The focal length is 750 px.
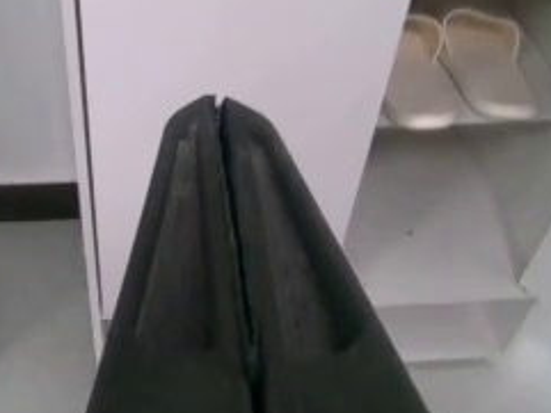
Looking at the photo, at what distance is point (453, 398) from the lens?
973 mm

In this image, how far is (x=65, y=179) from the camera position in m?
1.021

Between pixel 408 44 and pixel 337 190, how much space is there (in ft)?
0.681

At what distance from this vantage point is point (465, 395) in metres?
0.978

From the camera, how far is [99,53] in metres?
0.542

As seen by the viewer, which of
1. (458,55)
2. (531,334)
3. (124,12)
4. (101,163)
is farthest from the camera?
(531,334)

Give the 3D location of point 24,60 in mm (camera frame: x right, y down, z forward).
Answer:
(-303, -175, 865)

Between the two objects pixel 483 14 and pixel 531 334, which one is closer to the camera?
pixel 483 14

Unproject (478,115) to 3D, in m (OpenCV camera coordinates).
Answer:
(0.191, -0.090, 0.766)

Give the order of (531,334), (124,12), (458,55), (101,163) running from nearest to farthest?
(124,12)
(101,163)
(458,55)
(531,334)

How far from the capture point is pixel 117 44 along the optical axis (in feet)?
1.766

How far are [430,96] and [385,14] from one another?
8.14 inches

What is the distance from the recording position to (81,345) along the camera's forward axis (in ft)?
3.078

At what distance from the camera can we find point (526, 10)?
86.9 centimetres

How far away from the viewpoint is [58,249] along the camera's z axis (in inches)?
40.08

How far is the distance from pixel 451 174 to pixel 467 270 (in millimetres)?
144

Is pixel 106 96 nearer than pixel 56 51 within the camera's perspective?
Yes

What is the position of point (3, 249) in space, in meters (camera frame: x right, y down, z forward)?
(-0.377, 0.061, 1.005)

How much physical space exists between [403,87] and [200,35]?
0.283 metres

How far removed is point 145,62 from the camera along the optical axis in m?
0.557

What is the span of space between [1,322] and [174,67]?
0.533 metres

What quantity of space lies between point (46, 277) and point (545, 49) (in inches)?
26.08
